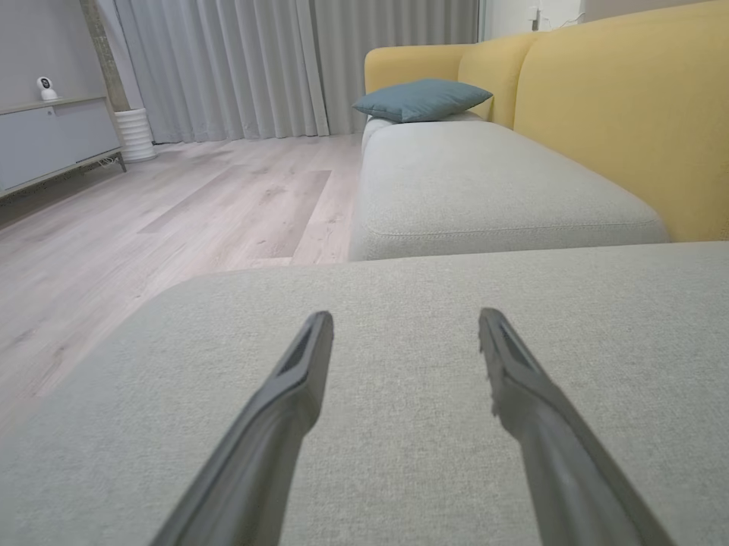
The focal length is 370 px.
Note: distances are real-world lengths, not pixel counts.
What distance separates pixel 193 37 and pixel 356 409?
13.158ft

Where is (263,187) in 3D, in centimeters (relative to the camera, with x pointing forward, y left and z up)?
(213.3, 55.3, 46.9)

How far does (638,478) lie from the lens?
0.579 feet

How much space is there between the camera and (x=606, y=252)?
41.4 cm

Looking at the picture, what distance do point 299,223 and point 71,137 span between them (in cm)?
168.3

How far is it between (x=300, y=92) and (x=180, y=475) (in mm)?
3737

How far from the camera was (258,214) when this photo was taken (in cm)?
175.1

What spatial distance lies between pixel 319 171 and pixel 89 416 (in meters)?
2.257

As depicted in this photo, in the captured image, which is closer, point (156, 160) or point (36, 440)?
point (36, 440)

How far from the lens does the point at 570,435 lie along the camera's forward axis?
0.194ft

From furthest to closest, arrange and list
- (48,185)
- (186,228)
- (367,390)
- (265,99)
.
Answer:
(265,99), (48,185), (186,228), (367,390)

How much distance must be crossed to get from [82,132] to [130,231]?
119.7 cm

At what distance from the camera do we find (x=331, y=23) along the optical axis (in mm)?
3242

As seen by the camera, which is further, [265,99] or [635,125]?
[265,99]

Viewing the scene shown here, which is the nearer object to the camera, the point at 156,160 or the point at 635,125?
the point at 635,125

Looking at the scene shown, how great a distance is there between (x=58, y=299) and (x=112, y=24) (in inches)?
122.39

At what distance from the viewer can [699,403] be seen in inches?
8.12

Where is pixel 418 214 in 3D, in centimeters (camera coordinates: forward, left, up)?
(63.6, -9.3, 9.9)

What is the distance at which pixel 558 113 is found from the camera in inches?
42.67

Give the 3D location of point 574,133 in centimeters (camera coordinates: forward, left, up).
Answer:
(97.6, -57.8, 38.9)

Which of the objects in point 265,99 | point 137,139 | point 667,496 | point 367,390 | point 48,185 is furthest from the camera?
point 265,99

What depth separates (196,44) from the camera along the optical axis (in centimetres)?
336.1

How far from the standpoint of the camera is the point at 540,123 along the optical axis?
1209 mm
